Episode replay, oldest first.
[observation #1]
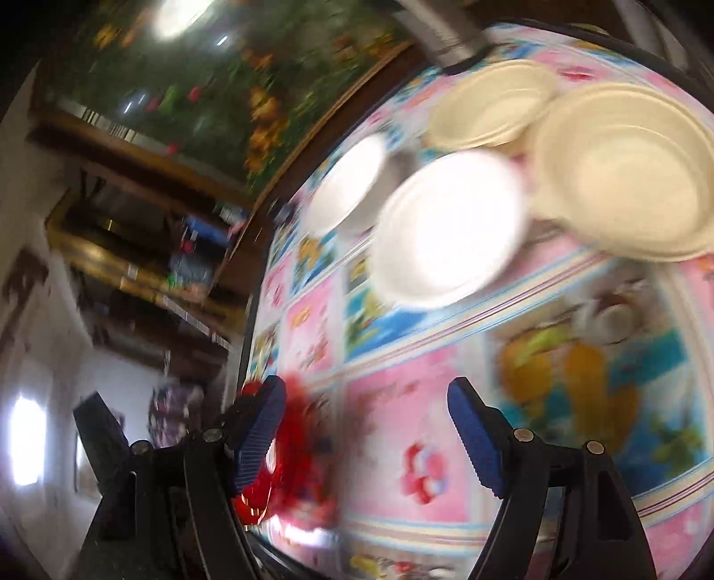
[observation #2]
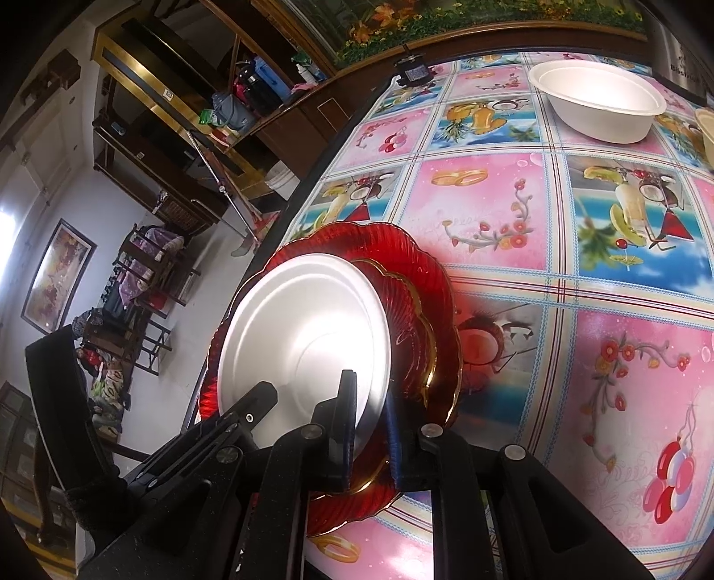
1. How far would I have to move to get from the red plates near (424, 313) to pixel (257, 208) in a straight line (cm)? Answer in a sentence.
Pixel (257, 208) lies at a distance from the red plates near (424, 313) of about 252.4 centimetres.
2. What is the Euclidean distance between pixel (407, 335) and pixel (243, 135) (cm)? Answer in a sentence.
Taking depth into account, pixel (407, 335) and pixel (243, 135) are 183.4 centimetres apart.
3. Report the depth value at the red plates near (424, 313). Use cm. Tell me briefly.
The depth of the red plates near (424, 313) is 13.3 centimetres.
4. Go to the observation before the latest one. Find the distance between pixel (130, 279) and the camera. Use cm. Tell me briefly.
The camera sees pixel (130, 279) at a depth of 171.4 centimetres.
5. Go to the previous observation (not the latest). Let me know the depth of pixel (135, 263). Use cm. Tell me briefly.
Looking through the camera, pixel (135, 263) is about 164.3 centimetres away.
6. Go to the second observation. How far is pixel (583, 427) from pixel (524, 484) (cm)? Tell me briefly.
Straight-line distance, pixel (583, 427) to pixel (524, 484): 8.1 centimetres.
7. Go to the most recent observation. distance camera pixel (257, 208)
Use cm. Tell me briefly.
The scene depth at pixel (257, 208) is 226.7 centimetres.
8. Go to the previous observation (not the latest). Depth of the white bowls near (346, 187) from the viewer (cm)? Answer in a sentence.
The estimated depth of the white bowls near (346, 187) from the camera is 36.5 centimetres.
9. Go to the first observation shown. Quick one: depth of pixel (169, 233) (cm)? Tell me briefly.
The camera sees pixel (169, 233) at a depth of 189.3 centimetres.
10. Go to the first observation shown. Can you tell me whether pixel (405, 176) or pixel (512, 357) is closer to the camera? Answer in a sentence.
In the depth comparison of pixel (405, 176) and pixel (512, 357), the closer one is pixel (512, 357).
